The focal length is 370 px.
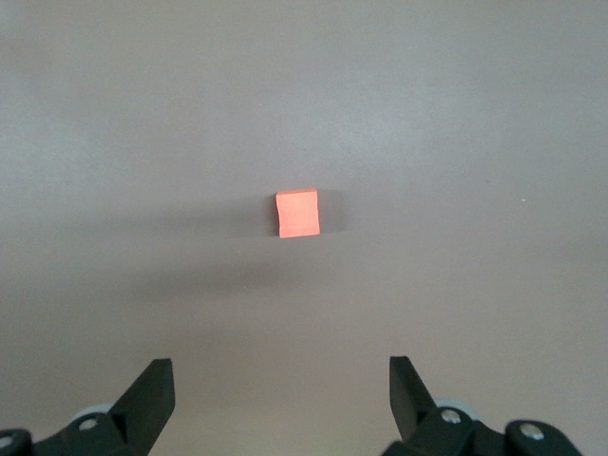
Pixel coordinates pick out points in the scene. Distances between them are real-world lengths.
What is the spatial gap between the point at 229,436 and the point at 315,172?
49.0cm

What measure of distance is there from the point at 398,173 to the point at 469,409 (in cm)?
43.8

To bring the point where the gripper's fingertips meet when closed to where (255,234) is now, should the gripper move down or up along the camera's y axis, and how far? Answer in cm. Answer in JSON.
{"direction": "up", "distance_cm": 5.2}

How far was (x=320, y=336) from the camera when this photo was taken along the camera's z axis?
0.621 metres

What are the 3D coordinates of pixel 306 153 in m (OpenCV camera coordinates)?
(0.000, -0.118, 0.569)

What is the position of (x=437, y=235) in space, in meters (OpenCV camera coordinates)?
(0.211, 0.009, 0.591)

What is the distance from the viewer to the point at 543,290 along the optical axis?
1.991ft

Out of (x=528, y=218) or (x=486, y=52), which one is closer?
(x=486, y=52)

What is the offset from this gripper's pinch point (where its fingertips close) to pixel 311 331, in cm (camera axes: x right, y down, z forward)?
(1.9, 11.1, 45.5)

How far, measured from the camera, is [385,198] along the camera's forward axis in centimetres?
58.1

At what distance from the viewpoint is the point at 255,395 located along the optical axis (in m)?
0.638

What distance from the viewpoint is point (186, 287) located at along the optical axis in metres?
0.605

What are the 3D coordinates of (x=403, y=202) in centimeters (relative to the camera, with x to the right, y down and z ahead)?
(15.3, -4.2, 58.2)

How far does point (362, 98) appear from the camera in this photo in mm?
554

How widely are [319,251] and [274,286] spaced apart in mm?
95

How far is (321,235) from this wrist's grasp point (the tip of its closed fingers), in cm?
43.2

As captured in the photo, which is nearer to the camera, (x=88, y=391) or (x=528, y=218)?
(x=528, y=218)

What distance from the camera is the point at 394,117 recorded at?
559 millimetres

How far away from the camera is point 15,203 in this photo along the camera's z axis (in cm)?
57.9

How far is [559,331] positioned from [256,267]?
20.59 inches

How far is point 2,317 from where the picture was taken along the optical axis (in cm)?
61.1

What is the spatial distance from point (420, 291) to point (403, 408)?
0.504 metres

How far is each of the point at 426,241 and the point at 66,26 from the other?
2.082 ft

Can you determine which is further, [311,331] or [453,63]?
[311,331]

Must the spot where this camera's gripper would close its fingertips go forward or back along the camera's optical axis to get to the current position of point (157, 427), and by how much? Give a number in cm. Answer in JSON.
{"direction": "back", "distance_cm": 3.3}
